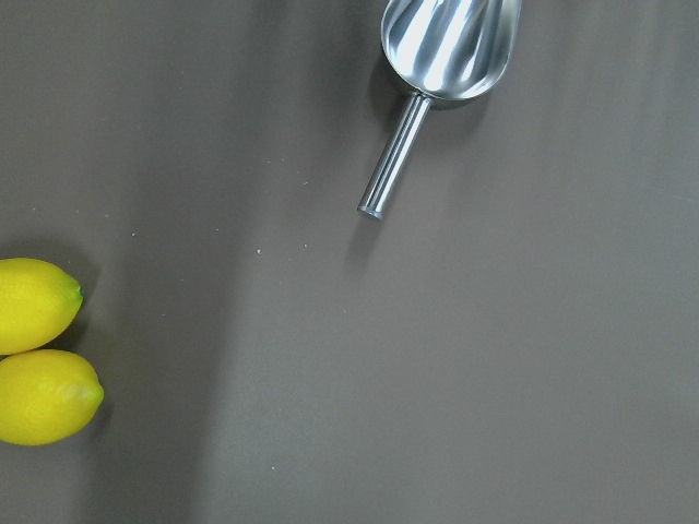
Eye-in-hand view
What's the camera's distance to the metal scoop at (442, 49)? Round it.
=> approximately 38 centimeters
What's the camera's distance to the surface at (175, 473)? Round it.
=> approximately 40 centimeters
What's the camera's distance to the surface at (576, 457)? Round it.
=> approximately 42 centimeters
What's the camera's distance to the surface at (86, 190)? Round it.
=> approximately 39 centimeters
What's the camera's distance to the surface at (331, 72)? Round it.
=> approximately 40 centimeters
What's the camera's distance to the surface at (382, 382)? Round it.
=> approximately 41 centimeters
